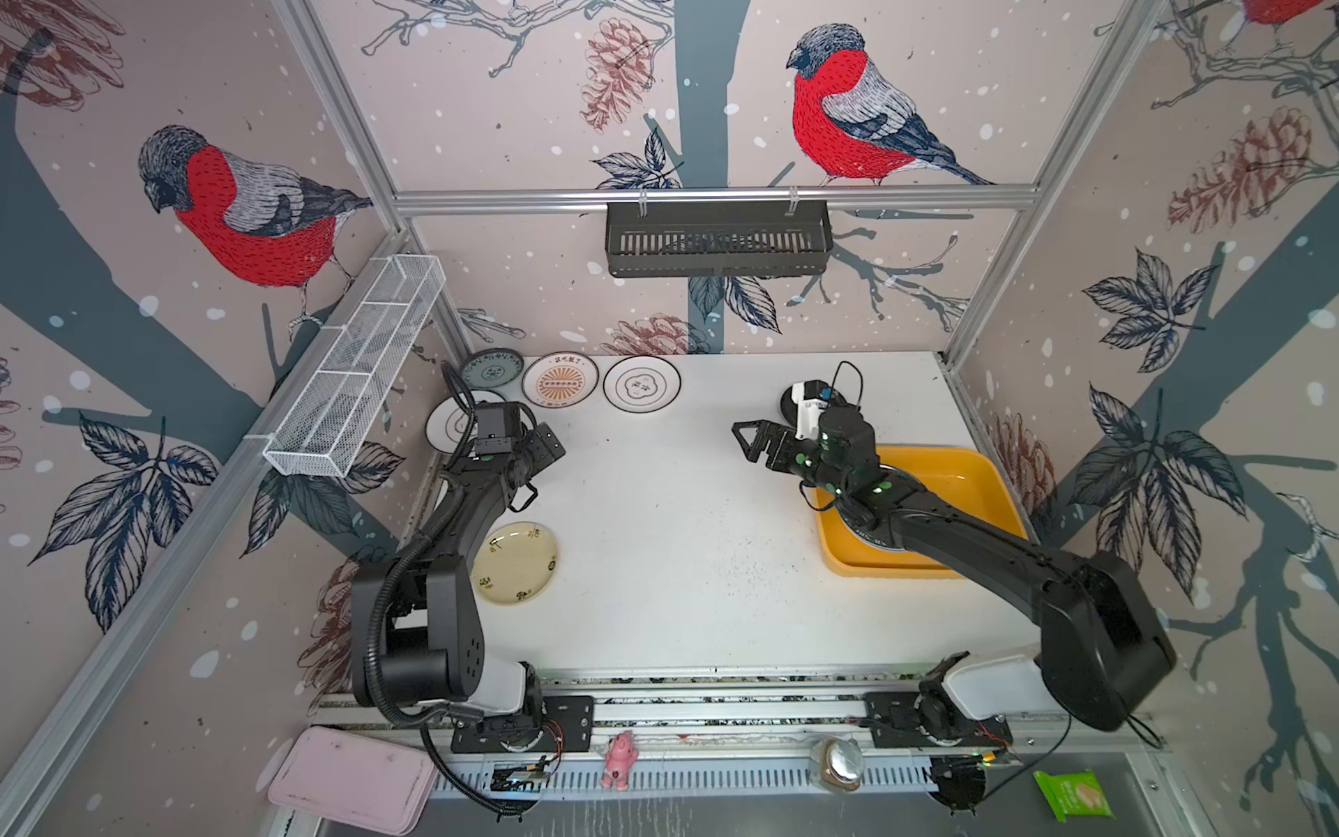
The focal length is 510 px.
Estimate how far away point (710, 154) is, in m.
0.92
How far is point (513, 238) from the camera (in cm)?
103.1
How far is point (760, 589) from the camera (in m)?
0.88
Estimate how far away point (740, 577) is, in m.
0.89
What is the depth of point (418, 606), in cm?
47.6
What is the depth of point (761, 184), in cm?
95.5
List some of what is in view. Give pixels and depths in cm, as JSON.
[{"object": "white plate brown cloud", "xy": [634, 385], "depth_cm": 116.5}, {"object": "small teal plate", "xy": [489, 367], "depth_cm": 120.8}, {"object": "black hanging wire basket", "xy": [646, 238], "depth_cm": 95.2}, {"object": "orange sunburst plate", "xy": [555, 379], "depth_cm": 118.5}]
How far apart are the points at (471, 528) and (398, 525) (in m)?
0.56
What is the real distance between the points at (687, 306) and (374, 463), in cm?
69.9
